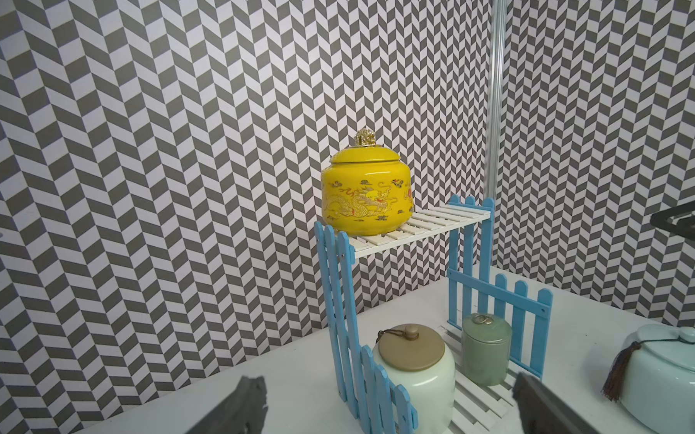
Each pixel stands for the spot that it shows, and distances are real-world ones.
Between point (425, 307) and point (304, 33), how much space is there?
25.69 inches

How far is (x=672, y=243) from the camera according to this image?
1.661ft

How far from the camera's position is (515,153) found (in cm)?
80.3

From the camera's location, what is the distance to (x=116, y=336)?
489 mm

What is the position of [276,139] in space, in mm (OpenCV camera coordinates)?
(-141, -147, 562)

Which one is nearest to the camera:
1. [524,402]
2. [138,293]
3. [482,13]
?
[524,402]

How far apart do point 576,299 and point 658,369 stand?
374 mm

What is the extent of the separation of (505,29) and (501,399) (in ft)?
3.094

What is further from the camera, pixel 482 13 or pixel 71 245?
pixel 482 13

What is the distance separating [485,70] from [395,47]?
13.94 inches

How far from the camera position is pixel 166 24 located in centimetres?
46.6

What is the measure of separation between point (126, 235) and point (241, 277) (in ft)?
0.642

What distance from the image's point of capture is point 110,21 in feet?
1.444

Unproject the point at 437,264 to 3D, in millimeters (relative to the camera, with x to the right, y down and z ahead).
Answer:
(306, 152, 834)

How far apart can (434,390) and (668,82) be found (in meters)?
0.756

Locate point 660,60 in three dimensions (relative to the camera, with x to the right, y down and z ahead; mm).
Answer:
(659, -314, 498)

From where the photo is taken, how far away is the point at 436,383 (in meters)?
0.327

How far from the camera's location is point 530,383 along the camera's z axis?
0.247 feet

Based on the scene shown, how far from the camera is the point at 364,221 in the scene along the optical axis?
33.5 cm

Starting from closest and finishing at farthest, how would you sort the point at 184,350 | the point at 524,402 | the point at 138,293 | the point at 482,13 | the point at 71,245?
the point at 524,402 < the point at 71,245 < the point at 138,293 < the point at 184,350 < the point at 482,13

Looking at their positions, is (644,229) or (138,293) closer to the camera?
(138,293)

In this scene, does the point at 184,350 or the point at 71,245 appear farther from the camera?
the point at 184,350

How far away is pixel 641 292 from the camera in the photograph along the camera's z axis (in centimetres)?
56.1
